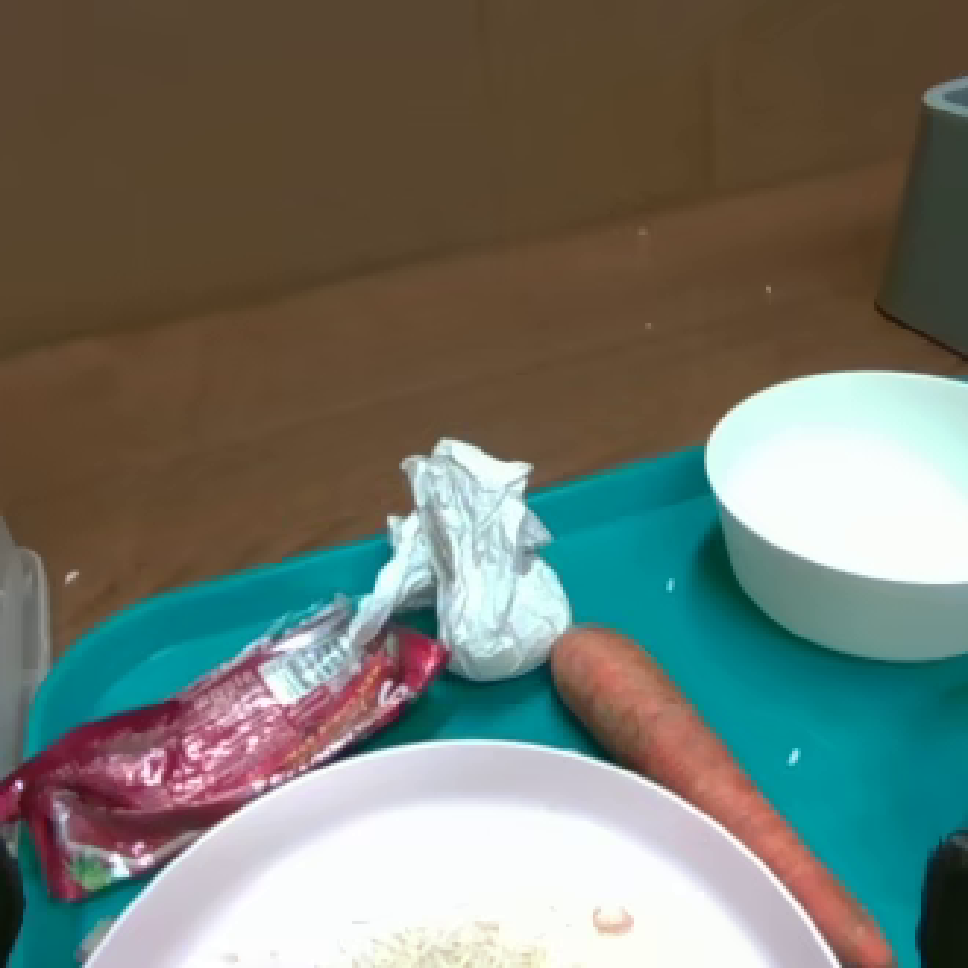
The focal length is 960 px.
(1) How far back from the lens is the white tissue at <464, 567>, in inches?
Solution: 11.8 inches
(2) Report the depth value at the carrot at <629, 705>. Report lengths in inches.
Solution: 10.7 inches
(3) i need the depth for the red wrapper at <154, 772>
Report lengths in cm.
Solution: 27.2 centimetres
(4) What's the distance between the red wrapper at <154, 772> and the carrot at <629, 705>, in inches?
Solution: 5.4 inches
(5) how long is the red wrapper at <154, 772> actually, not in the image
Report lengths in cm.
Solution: 12.1 centimetres
